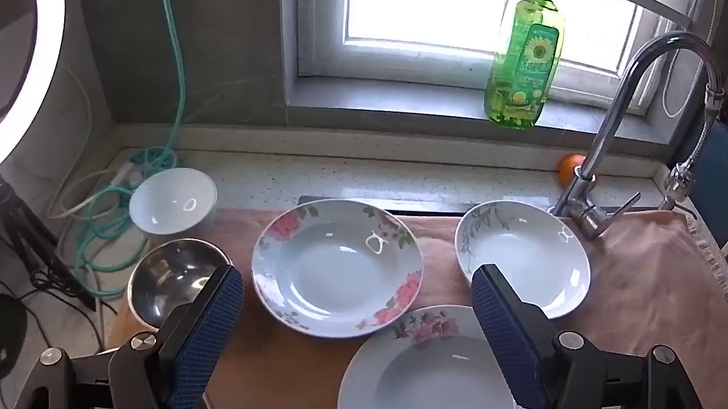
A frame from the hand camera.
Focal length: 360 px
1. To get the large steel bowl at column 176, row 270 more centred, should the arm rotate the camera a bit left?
yes
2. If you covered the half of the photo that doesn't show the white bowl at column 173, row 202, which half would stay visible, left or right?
left
